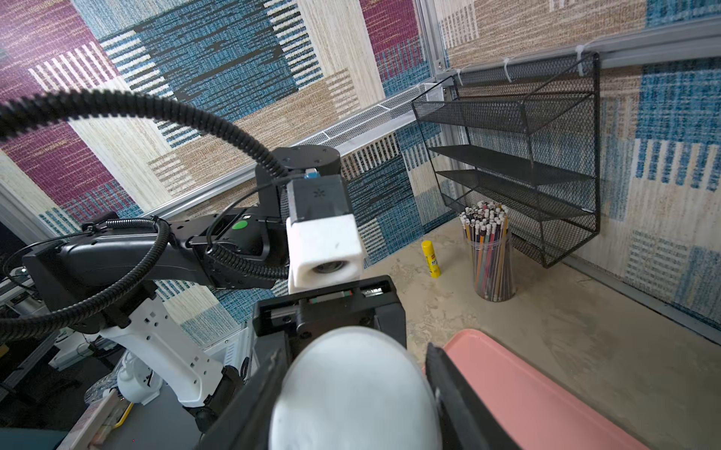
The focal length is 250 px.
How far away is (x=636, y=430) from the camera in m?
0.32

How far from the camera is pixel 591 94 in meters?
0.36

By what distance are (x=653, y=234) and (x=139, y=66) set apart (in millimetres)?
995

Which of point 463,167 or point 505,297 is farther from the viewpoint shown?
point 463,167

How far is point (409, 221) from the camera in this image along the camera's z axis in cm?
85.5

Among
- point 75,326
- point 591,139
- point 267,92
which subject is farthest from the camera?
point 267,92

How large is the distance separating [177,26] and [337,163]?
1.855 ft

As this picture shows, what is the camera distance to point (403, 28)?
2.113 feet

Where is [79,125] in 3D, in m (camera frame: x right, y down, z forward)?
(-0.582, -0.191, 0.531)

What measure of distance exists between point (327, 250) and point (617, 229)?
59.8 centimetres

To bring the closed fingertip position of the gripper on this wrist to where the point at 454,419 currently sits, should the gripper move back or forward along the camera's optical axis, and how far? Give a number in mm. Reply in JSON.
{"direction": "back", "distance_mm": 25}

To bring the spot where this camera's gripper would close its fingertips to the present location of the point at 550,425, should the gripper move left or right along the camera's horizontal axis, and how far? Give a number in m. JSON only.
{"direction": "right", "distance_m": 0.270}

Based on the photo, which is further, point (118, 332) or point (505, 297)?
point (505, 297)

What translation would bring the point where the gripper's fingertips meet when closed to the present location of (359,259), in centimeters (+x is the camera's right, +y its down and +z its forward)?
(0.1, -3.4, 3.2)

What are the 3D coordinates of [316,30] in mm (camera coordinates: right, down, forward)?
(-93, -420, 592)

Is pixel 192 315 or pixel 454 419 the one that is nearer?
pixel 454 419

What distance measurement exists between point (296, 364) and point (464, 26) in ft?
2.32

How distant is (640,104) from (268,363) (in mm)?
551

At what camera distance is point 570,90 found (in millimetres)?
385

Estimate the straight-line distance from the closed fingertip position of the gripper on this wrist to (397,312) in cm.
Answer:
9.0

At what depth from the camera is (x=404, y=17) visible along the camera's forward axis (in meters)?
0.64

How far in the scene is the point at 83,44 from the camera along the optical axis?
19.27 inches

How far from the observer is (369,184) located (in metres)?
0.77

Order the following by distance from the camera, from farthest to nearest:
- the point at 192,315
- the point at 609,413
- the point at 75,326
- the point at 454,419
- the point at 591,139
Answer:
the point at 192,315 → the point at 591,139 → the point at 609,413 → the point at 75,326 → the point at 454,419

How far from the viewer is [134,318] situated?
353mm

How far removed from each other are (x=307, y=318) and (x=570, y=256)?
2.088ft

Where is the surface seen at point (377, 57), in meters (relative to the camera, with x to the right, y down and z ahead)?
(0.054, -0.397, 0.650)
